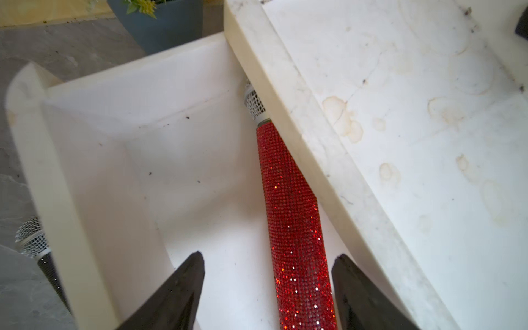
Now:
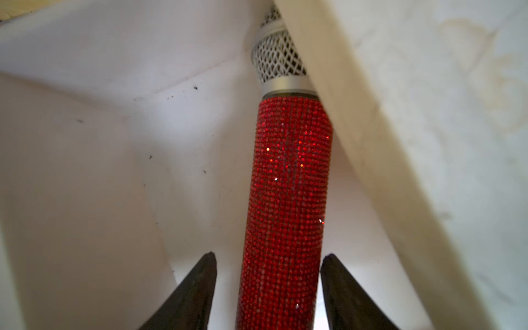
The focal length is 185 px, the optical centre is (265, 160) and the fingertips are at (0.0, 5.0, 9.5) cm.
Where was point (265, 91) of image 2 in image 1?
[260, 120]
